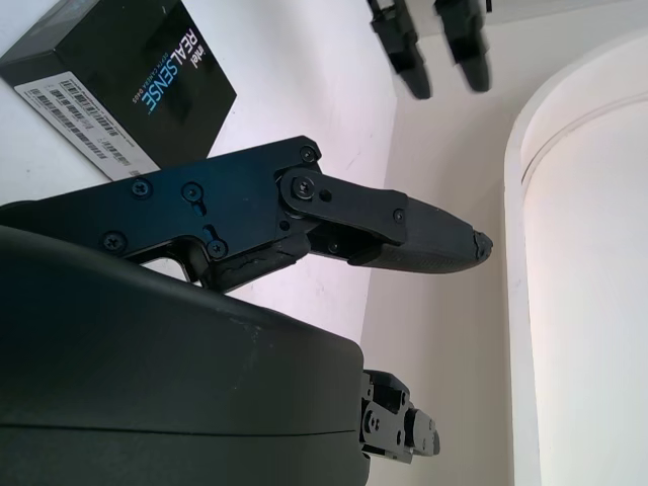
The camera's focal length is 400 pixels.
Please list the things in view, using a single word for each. Box, label, gripper, screws, table, container
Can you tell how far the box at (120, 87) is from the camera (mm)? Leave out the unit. 194
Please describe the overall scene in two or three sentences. Black mechanical fingers with visible screws extend across the view over a pale surface. A dark package with a white label sits at the upper left, and a white object with a raised, curved rim occupies the right side. Further dark finger-like parts are visible at the top and near the bottom.
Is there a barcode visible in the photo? Yes, a barcode is visible.
